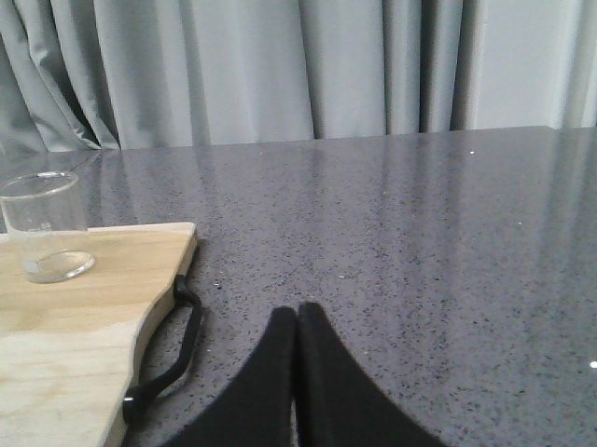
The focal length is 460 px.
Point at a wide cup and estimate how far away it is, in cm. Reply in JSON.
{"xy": [42, 209], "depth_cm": 27.9}
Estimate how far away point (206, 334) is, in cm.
26.8
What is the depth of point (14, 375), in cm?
21.5
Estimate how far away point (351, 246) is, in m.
0.362
